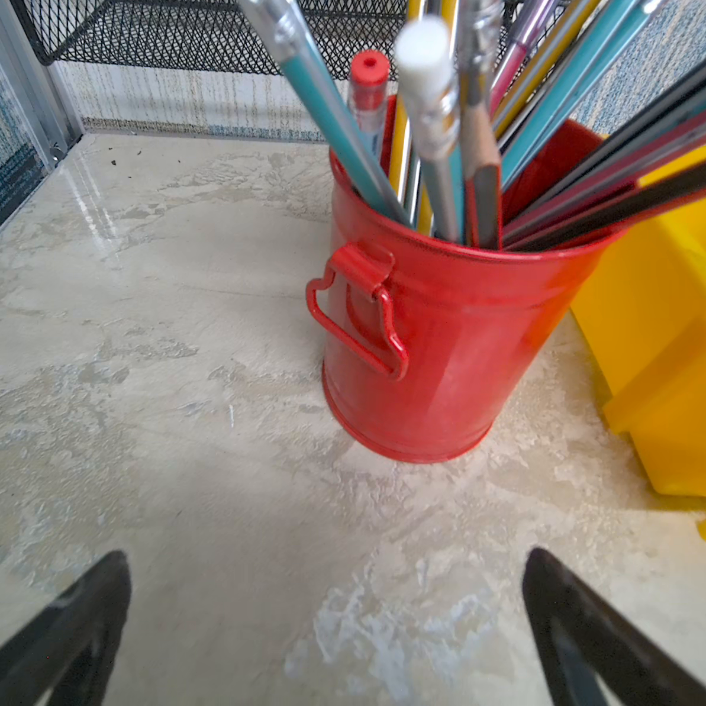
how far should the hand go to the side and up or down to be in front of the red pencil cup located at 425,339
A rough figure will do.
Answer:
right 3 centimetres and up 3 centimetres
Still short of the red pencil cup located at 425,339 after the jaws advance 10 centimetres straight ahead? (Y/N)
Answer:
N
